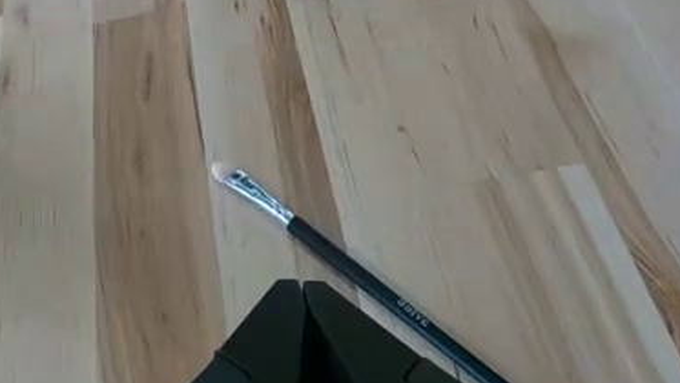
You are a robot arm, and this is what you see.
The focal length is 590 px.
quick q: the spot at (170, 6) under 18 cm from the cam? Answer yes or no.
No.
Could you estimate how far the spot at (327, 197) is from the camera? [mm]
~210 mm.
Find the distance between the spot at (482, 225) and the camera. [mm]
~205 mm.
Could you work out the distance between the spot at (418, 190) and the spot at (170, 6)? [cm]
~14.1 cm.
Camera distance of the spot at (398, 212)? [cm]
~20.7 cm.
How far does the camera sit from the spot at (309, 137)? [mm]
~224 mm.
